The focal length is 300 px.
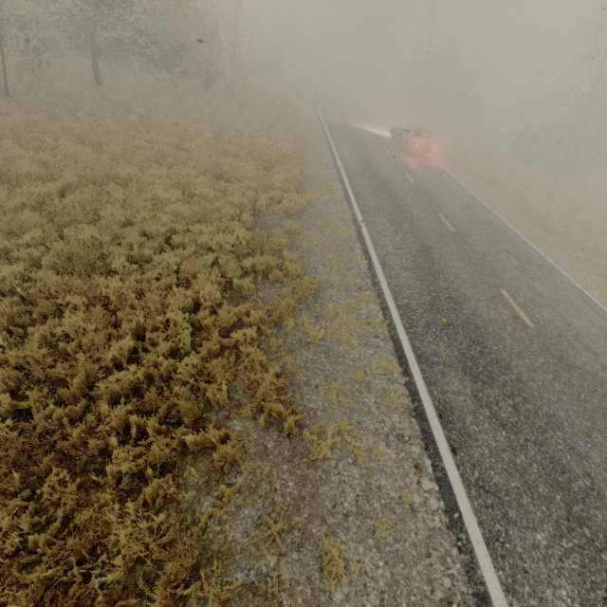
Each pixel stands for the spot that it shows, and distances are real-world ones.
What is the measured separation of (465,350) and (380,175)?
11.3 m

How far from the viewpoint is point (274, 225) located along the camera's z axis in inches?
386

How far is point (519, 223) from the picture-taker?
47.3 ft

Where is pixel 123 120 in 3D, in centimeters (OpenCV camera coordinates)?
(-842, -855, 1421)

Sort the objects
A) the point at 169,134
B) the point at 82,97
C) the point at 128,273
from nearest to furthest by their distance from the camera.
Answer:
the point at 128,273 → the point at 169,134 → the point at 82,97

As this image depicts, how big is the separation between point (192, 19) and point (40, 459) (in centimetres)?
2806

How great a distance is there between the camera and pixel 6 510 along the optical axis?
3.63m

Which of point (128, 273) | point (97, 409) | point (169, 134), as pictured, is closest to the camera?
point (97, 409)

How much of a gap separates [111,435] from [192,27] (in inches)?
1075

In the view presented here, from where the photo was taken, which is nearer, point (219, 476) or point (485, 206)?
point (219, 476)

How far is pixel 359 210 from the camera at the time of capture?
11.6 metres

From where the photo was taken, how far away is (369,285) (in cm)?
815

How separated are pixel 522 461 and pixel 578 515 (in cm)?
85

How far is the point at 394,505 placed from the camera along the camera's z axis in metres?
4.27

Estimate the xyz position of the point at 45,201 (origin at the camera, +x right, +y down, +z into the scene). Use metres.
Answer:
(-6.65, -2.62, 7.81)

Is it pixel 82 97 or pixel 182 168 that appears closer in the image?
pixel 182 168

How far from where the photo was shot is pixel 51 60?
20.4 m

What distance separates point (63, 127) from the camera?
1238cm

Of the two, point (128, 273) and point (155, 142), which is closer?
point (128, 273)

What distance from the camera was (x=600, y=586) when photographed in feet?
12.4
